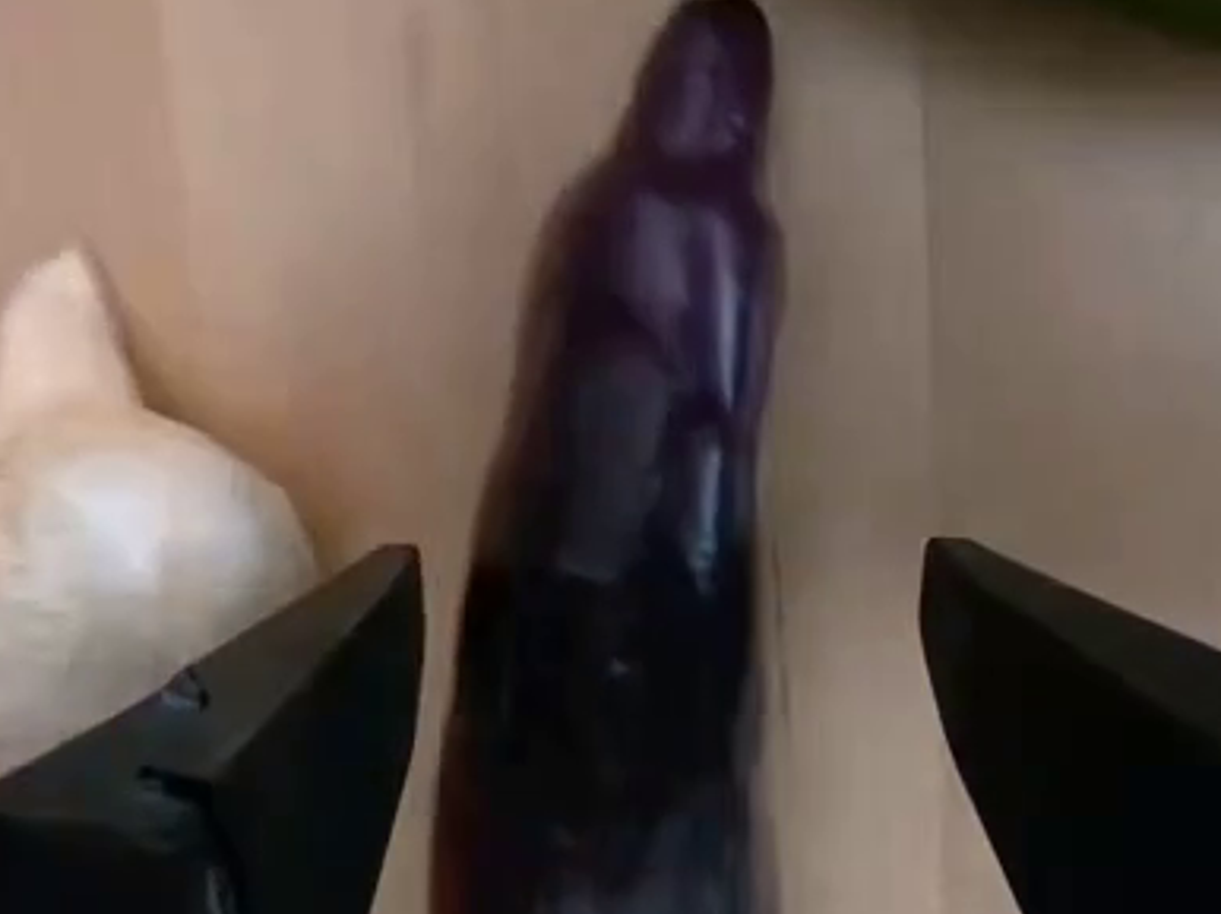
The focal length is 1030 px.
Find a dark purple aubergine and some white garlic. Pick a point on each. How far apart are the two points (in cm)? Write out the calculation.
Dark purple aubergine: pixel (631, 488), depth ≈ 9.8 cm
White garlic: pixel (74, 551), depth ≈ 10.4 cm
Gap in the image plane ≈ 5.7 cm
Depth gap = 10.4 − 9.8 = 0.6 cm
Straight-line distance = √(gap in the image plane² + depth gap²) = √(5.7² + 0.6²) = 5.7 cm
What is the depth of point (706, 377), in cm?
9.8
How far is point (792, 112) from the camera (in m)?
0.114
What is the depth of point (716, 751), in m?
0.097
